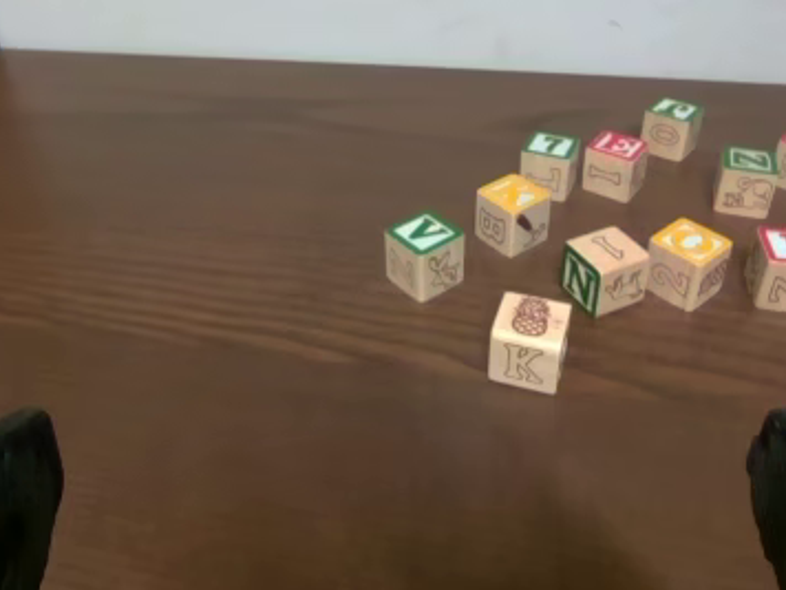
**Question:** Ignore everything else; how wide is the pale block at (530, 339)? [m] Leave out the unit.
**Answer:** 0.030

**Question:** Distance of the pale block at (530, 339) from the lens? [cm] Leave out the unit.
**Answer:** 30.0

